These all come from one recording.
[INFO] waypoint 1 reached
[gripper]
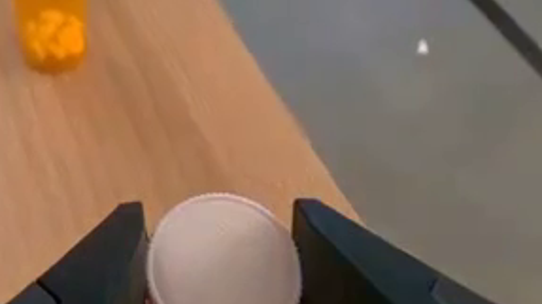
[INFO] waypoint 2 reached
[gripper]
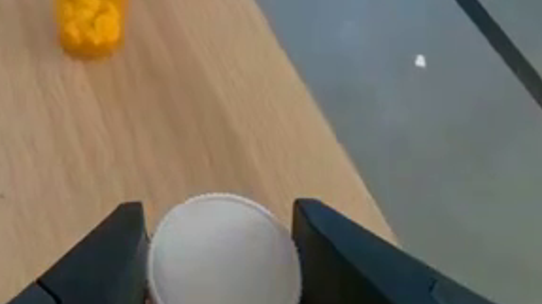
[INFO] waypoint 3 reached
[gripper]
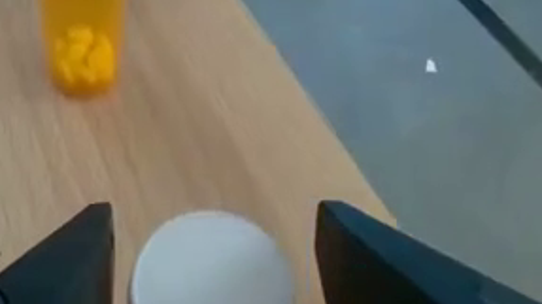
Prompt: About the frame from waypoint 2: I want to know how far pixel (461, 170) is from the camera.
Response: 152.1 centimetres

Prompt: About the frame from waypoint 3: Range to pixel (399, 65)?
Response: 161.8 centimetres

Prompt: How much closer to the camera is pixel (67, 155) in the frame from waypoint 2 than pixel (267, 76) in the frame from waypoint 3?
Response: 2.8 centimetres

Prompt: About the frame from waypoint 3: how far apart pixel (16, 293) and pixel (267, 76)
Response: 14.1 centimetres

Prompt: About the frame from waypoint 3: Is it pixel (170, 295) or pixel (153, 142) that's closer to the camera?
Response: pixel (170, 295)

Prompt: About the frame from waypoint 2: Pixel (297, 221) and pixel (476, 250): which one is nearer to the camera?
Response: pixel (297, 221)

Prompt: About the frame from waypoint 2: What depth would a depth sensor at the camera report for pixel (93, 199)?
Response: 16.7 centimetres

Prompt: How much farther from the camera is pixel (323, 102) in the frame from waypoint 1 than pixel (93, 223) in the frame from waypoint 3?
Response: 138.7 centimetres

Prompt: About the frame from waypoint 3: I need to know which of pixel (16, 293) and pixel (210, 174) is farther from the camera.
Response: pixel (210, 174)

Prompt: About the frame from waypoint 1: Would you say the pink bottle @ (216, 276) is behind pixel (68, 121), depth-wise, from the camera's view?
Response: nope

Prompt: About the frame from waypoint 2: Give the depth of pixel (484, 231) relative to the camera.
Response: 145.4 centimetres

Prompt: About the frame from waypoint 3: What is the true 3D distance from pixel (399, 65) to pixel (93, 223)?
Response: 158.3 centimetres

